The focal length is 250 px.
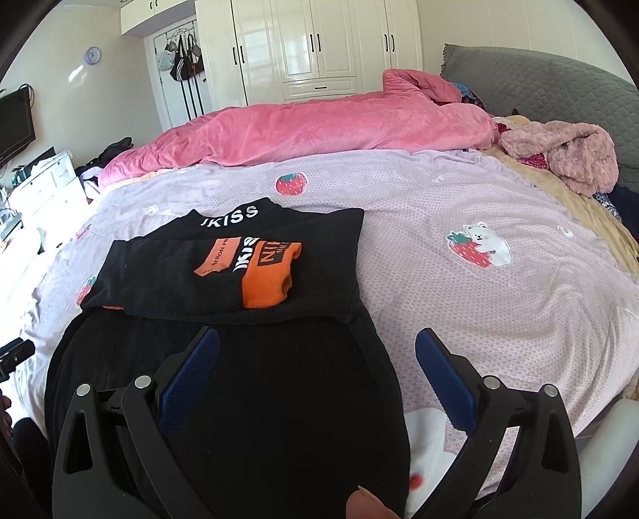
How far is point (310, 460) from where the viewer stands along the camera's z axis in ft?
0.40

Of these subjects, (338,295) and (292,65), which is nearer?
(338,295)

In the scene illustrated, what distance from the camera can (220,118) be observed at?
578mm

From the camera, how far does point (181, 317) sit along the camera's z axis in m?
0.22

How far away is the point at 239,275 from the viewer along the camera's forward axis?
0.802ft

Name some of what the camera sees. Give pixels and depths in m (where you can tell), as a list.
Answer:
- closed wardrobe [316,44]
- strawberry-print sheet [499,319]: 0.181 m

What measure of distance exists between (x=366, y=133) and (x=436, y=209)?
0.865 ft

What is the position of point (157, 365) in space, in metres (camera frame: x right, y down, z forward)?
(-0.149, 0.096, 0.179)

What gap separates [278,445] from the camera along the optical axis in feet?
0.43

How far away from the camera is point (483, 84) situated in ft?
3.26

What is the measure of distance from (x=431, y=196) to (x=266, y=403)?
36.3cm

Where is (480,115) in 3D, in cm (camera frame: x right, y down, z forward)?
(54.3, -48.9, 57.2)

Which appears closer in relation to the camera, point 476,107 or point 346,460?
point 346,460

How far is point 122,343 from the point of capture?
196 mm

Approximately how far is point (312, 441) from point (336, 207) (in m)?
0.30

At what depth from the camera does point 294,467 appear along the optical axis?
0.12 m

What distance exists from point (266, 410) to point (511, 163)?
861 millimetres

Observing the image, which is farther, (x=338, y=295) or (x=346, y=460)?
(x=338, y=295)
